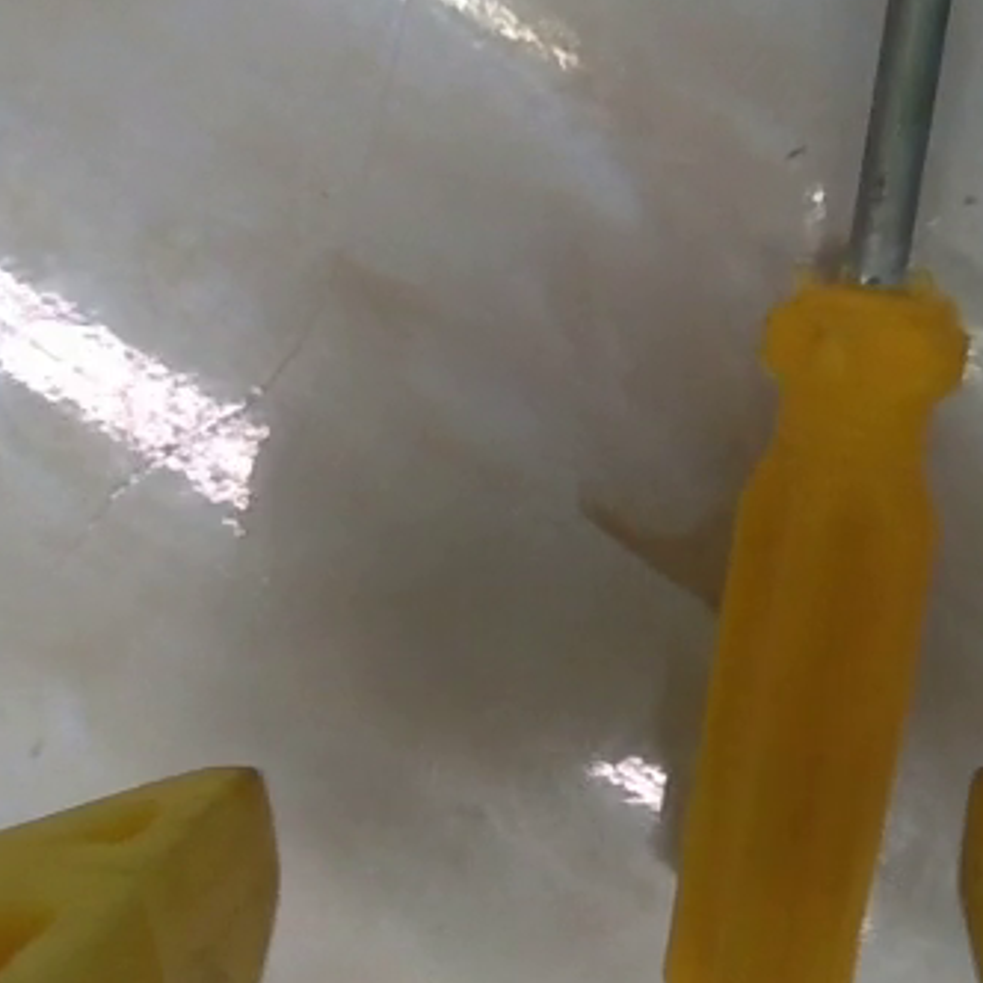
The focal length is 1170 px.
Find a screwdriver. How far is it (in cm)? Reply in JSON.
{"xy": [833, 543], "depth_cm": 9.5}
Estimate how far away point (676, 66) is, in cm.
10.4
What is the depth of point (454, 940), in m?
0.121
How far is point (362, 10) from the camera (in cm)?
10.3
